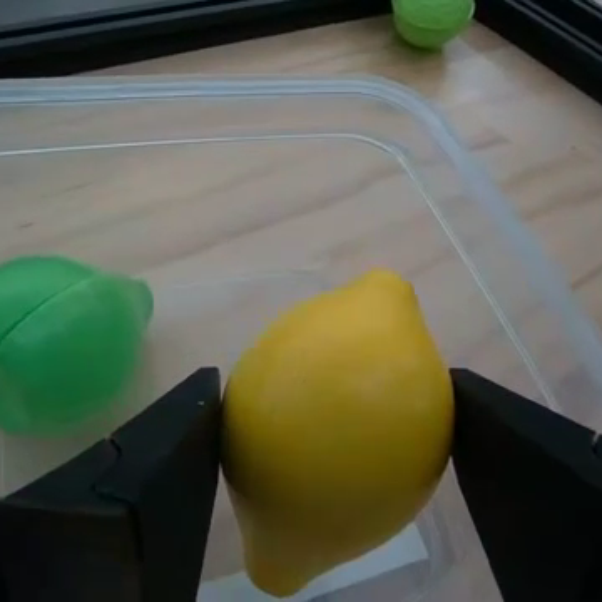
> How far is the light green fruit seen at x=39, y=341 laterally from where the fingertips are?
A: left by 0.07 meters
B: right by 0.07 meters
A: left by 0.07 meters
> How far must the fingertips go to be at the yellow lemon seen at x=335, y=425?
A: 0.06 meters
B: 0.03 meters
B: 0.03 meters
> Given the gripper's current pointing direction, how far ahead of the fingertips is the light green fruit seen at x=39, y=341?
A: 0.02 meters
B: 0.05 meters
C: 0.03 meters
A: 0.02 meters
